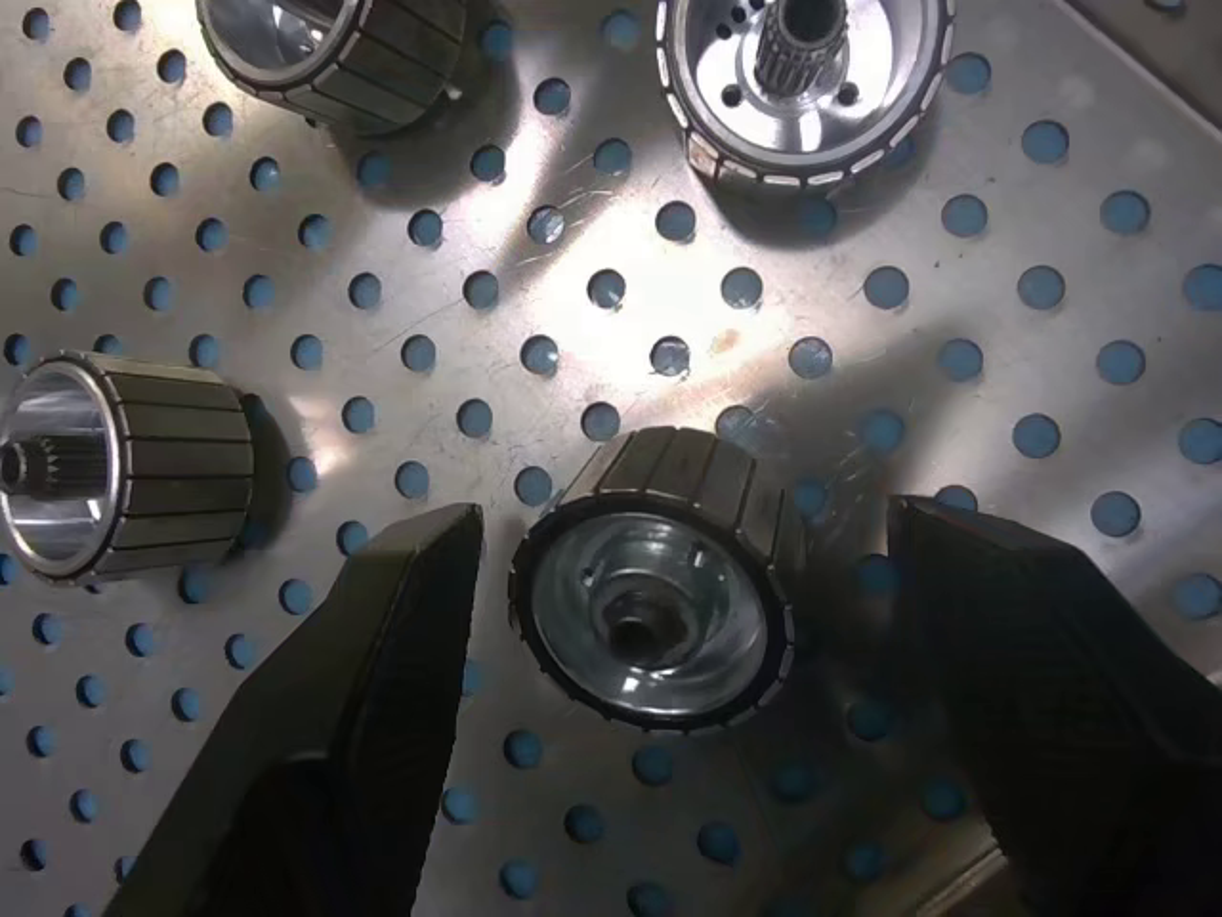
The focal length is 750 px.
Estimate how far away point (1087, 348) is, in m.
0.099
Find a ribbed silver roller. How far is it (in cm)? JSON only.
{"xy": [125, 453], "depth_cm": 10.3}
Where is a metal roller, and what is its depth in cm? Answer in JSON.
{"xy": [652, 583], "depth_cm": 8.8}
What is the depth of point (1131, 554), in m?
0.099
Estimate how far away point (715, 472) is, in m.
0.095
